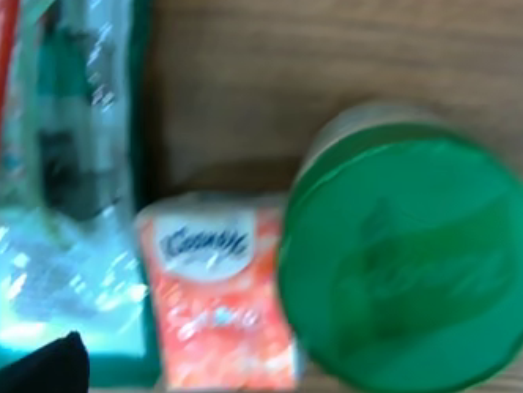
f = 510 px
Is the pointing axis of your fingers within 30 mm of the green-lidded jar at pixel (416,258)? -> Yes.
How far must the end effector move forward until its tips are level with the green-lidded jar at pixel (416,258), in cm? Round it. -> Approximately 3 cm.
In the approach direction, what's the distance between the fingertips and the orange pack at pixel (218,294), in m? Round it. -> Close to 0.08 m.
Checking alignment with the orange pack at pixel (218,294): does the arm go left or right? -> left
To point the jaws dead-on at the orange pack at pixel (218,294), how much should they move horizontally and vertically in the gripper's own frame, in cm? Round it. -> The gripper should go 4 cm to the left and 4 cm down.
